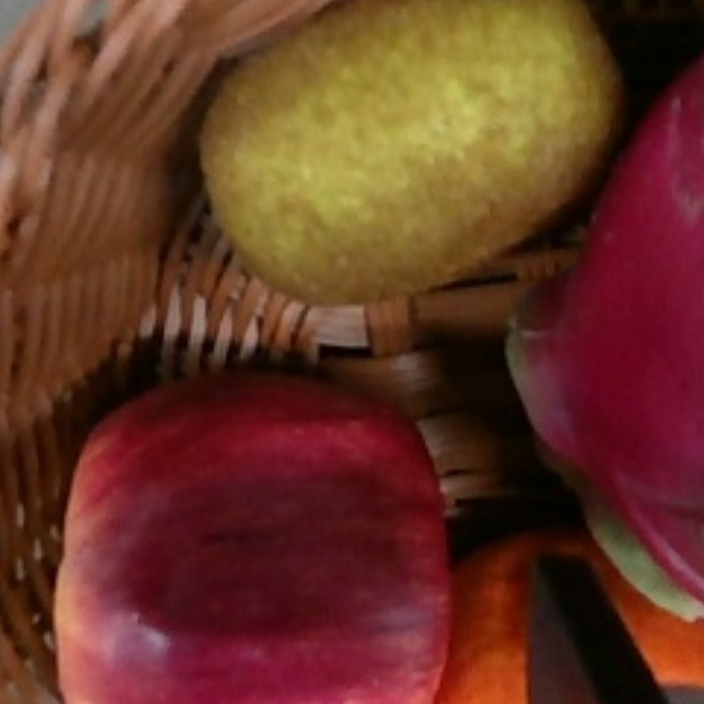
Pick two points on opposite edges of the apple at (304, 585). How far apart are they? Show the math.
Real size ≈ 6.2 cm
Edge pixels: (57, 585), (450, 585)
Size in the image = 450 - 57 = 393 px
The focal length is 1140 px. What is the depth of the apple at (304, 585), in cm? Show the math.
Distance = focal length × real size / size in the image = 1140 × 6.2 / 393 = 18.0 cm
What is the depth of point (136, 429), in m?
0.187
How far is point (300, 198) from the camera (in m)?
0.171
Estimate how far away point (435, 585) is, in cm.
17.9
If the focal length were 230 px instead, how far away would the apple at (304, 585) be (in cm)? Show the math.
Distance = focal length × real size / size in the image = 230 × 6.2 / 393 = 3.6 cm
